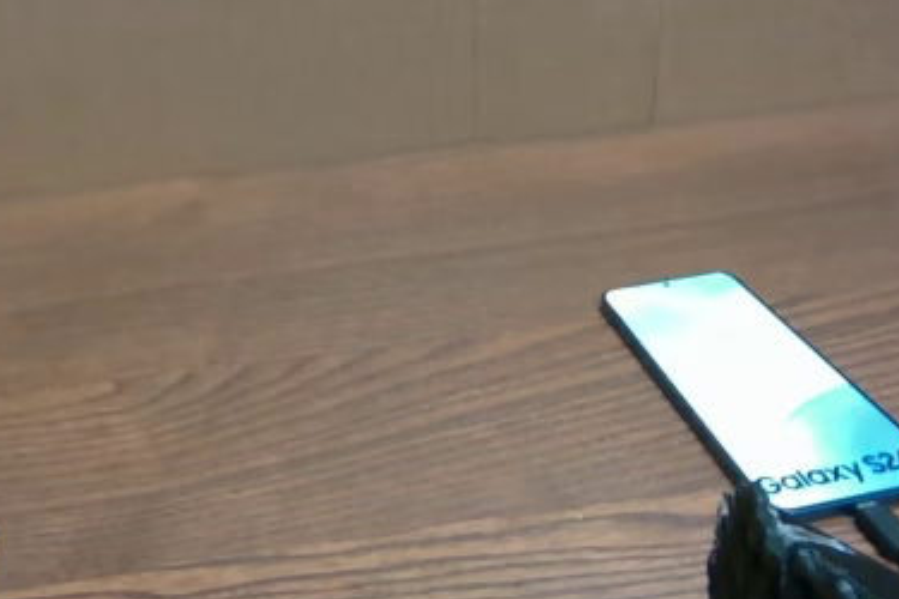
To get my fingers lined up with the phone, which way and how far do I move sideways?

Probably 0.183 m to the right.

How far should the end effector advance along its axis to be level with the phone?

Something like 0.189 m.

